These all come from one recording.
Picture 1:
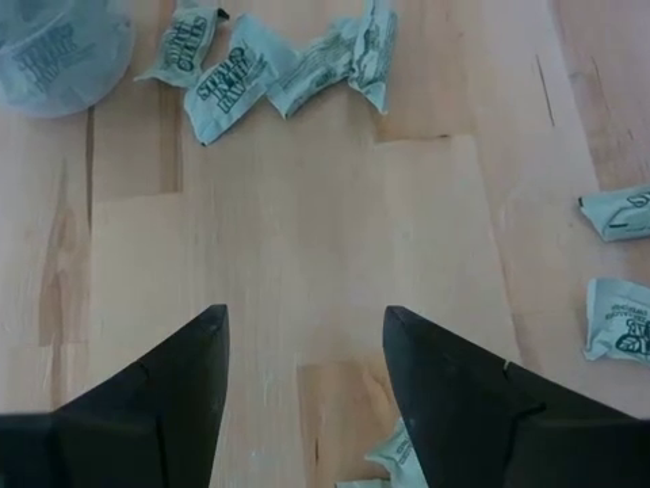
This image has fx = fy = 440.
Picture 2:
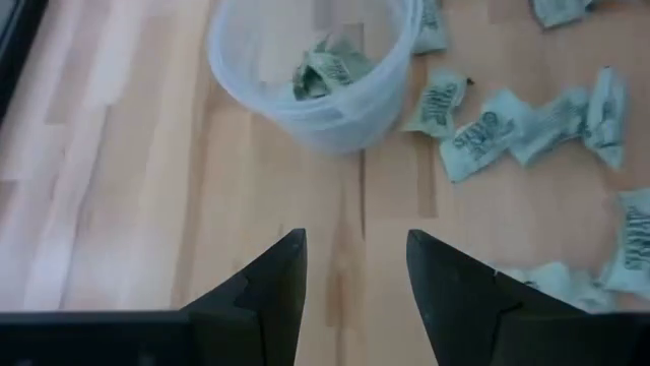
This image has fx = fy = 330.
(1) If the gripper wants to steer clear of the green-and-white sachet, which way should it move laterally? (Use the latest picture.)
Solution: Left
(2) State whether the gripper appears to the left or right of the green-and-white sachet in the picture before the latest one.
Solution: Right
